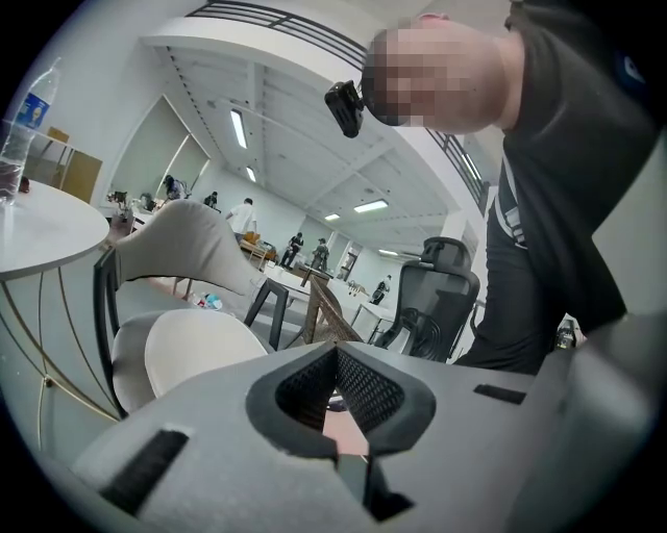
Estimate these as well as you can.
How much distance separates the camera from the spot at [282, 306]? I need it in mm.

The spot at [282, 306] sits about 504 millimetres away.

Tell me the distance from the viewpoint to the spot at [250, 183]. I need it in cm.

484.8 centimetres from the camera.

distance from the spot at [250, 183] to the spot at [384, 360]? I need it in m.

Best guess: 6.375 metres.

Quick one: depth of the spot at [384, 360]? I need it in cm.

Depth: 7.7 centimetres.

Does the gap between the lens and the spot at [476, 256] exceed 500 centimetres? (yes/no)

no

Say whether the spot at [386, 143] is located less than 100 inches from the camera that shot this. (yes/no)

yes

